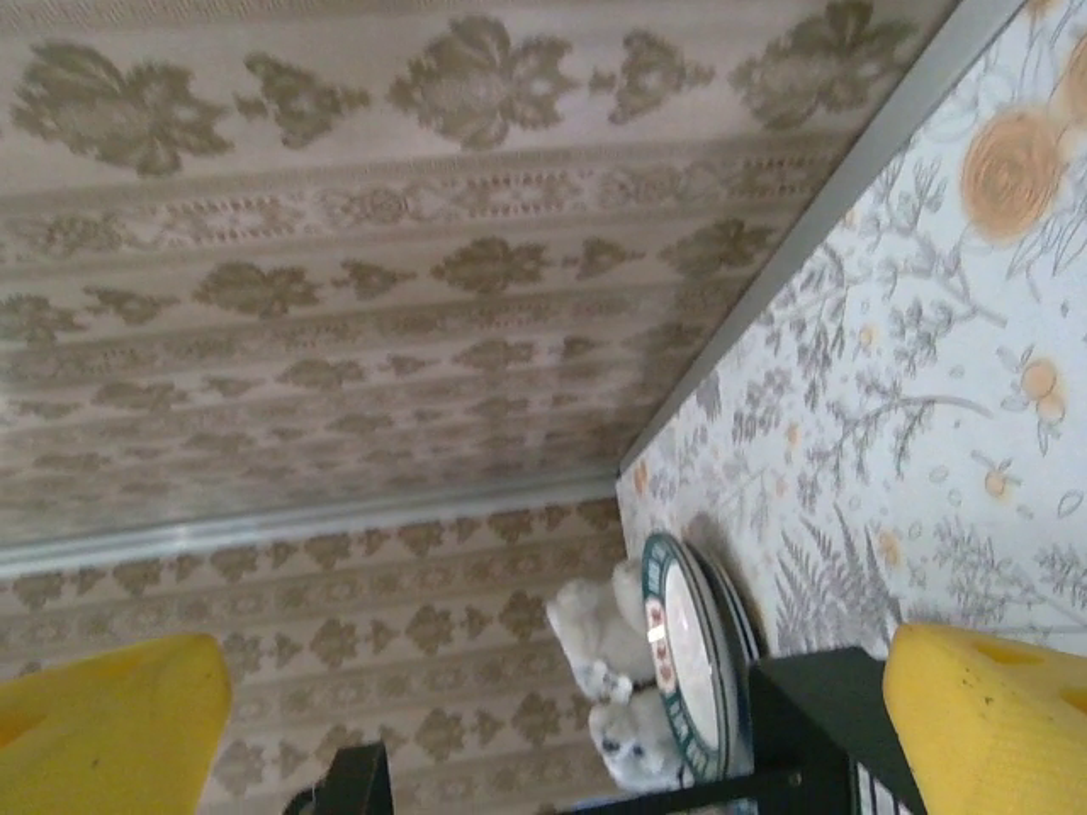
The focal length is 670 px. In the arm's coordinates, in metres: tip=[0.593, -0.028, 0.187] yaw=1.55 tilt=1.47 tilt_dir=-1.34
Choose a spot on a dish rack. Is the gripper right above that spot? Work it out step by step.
Dish rack: at (827, 720)
Where the gripper would land: right of the picture
Offset right in the picture: about -0.051 m
Offset up in the picture: about -0.155 m
Picture right, in the arm's axes = (cos(yaw), sin(yaw)) = (cos(1.55), sin(1.55)) = (0.021, 1.000)
Picture up, in the arm's axes = (-sin(yaw), cos(yaw)) = (-1.000, 0.021)
Move = offset right * picture right + offset up * picture up = -0.051 * (0.021, 1.000) + (-0.155) * (-1.000, 0.021) = (0.154, -0.054) m
Target = tip + move = (0.593, -0.028) + (0.154, -0.054) = (0.747, -0.082) m
Distance to move = sqrt(0.154^2 + (-0.054)^2) = 0.163 m
Lined up (within 0.02 m)? 0.163 >= 0.02, so no
